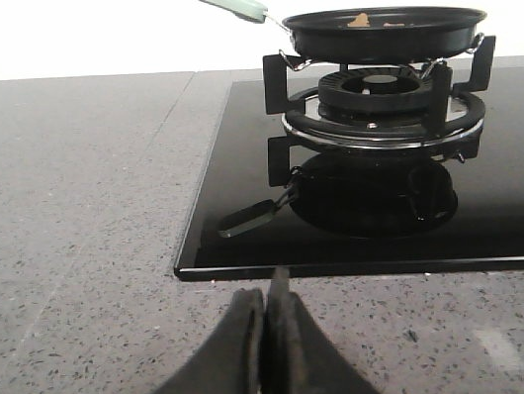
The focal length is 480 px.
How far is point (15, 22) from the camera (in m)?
0.66
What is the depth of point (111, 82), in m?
0.65
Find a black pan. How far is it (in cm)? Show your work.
Position in the image: (403, 35)
Edge pixels: (293, 35), (474, 35)
Size in pixels = 474 - 293 = 181 px
Physical size ≈ 13.5 cm
Distance from the camera = focal length × physical size / size in pixels = 480 × 13.5 / 181 = 35.8 cm
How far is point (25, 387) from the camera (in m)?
0.19
